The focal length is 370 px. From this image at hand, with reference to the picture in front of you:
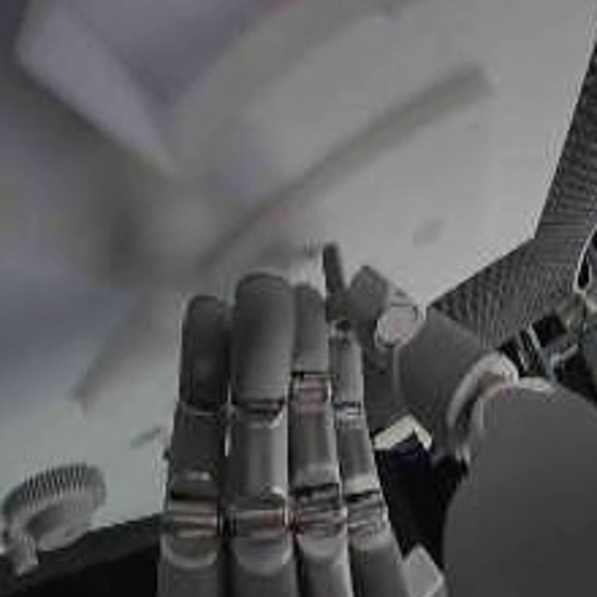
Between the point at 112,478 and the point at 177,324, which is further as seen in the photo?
the point at 112,478

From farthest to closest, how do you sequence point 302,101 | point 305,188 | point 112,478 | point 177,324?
point 112,478, point 177,324, point 305,188, point 302,101

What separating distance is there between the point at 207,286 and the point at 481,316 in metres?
0.306

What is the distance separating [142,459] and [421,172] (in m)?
0.202

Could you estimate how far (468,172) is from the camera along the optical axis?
141mm

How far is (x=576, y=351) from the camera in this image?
3.001 ft

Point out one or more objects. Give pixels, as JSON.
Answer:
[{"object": "gear", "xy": [44, 500]}]

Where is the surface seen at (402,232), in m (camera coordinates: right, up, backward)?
(0.045, 0.025, -0.158)

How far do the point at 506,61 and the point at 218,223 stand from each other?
9.9 centimetres

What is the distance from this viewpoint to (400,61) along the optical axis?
9.3cm

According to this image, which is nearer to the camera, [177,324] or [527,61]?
[527,61]

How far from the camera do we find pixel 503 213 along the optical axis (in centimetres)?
18.4

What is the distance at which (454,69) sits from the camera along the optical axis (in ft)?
0.327

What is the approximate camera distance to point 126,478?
0.223 m

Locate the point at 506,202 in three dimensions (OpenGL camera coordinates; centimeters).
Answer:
(10.7, 4.8, -17.6)

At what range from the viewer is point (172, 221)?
0.350ft

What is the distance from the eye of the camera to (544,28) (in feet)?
0.304

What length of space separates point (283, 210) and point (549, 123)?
11.8cm
